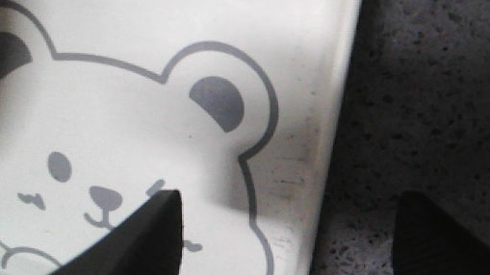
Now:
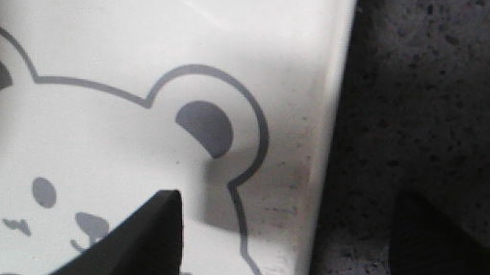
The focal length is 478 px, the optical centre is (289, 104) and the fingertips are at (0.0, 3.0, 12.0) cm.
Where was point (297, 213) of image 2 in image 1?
[305, 186]
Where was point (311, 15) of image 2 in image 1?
out of view
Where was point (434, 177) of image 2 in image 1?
[435, 150]
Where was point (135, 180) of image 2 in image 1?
[149, 155]
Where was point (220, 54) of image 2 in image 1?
[234, 31]
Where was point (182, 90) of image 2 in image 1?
[196, 66]
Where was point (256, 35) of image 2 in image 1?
[270, 13]
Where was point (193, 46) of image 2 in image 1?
[208, 24]
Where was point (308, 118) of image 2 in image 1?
[316, 93]
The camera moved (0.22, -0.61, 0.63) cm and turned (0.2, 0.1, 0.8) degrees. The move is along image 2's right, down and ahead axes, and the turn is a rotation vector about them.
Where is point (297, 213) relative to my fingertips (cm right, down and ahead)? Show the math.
Match in image 1: (305, 186)
Lens distortion: small
Without the rotation = (305, 186) rotated by (-0.2, -0.1, -0.8) degrees = (305, 187)
Shift in y = 187 - 213 = -26 px
Pixels from centre = 187 - 104 = 83 px
Depth = (focal length × move down - pixels from centre × move ahead) / shift = (478 × (-0.61) - 83 × 0.63) / (-26) = (-291.58 - 52.29) / (-26) = -343.87 / (-26) = 13.2 cm
Right of the camera = (x - centre x) × depth / focal length = (297 - 289) × 13.2 / 478 = 0.2 cm
Down from the camera = (y - centre y) × depth / focal length = (213 - 104) × 13.2 / 478 = 3.0 cm
Offset = (right, down, depth) - fingertips = (0.2, 3.0, 13.2) - (0.0, 3.0, 12.0) = (0.2, 0.0, 1.2) cm
Would closing now pinch that exact spot? maybe
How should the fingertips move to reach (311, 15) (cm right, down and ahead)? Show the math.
Match in image 1: out of view, so can't triangulate
Depth ≈ 11.1 cm
Right of the camera = (x - centre x) × depth / focal length = (311 - 289) × 11.1 / 478 = 0.5 cm
Down from the camera = (y - centre y) × depth / focal length = (15 - 104) × 11.1 / 478 = -2.1 cm
Offset = (right, down, depth) - fingertips = (0.5, -2.1, 11.1) - (0.0, 3.0, 12.0) = (0.5, -5.1, -0.9) cm
Would closing now pinch that exact spot? no
